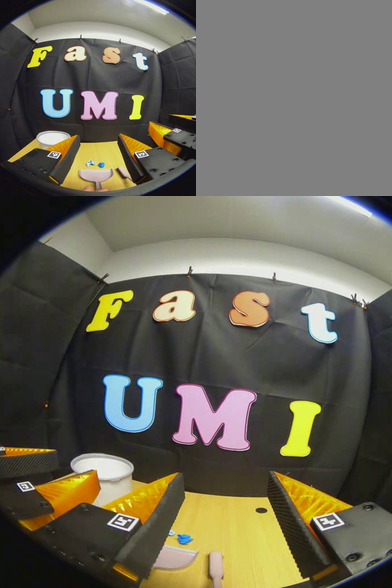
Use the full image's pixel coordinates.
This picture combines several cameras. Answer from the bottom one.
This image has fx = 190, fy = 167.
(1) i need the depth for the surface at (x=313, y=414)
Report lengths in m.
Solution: I'd estimate 0.874 m.
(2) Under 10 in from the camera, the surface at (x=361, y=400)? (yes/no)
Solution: No.
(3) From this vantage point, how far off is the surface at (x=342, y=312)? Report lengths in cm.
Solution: The camera is 88.6 cm from the surface at (x=342, y=312).
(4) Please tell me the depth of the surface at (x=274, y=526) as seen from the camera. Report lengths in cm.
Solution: That's 52.5 cm.
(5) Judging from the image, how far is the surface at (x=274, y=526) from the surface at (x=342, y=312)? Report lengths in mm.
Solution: 1566 mm
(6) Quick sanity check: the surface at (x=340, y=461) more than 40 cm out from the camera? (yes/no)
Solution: Yes.
